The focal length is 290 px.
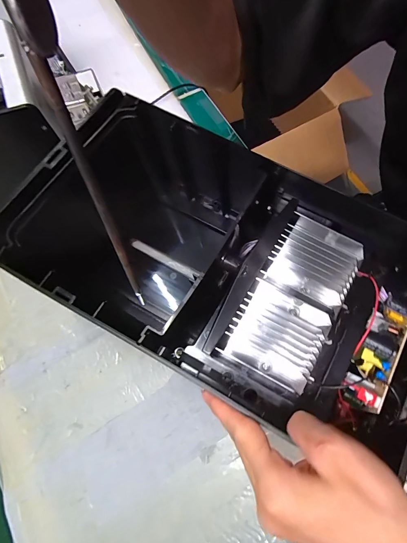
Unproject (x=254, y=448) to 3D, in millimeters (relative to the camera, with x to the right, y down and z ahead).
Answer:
(32, 107, 169)

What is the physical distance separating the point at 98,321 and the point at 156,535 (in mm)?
221

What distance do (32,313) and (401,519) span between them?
1.275ft

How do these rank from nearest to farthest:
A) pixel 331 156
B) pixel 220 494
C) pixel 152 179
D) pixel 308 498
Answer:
pixel 308 498, pixel 220 494, pixel 152 179, pixel 331 156

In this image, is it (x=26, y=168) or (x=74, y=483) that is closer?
(x=74, y=483)

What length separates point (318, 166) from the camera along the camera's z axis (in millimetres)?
903

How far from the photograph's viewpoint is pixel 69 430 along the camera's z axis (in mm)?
325

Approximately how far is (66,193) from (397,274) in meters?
0.30

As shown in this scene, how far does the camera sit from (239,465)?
285 millimetres

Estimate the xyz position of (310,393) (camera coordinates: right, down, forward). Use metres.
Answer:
(0.087, 0.098, 0.220)

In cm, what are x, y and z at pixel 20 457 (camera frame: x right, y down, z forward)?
(-18.0, 19.0, 32.3)

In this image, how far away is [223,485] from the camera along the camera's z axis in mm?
282

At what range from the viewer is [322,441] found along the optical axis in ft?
0.49

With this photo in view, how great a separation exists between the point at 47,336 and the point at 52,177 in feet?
0.61

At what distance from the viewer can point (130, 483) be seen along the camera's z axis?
0.29 metres

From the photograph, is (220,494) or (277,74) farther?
(220,494)

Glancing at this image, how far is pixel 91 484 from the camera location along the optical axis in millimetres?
300

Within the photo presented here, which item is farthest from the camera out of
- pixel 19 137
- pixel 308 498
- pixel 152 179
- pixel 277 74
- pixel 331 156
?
pixel 331 156

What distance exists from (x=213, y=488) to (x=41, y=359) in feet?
0.76

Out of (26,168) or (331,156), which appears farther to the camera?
(331,156)

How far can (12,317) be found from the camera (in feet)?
1.23

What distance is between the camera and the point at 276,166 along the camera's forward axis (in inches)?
10.30

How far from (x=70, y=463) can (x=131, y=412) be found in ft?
0.24
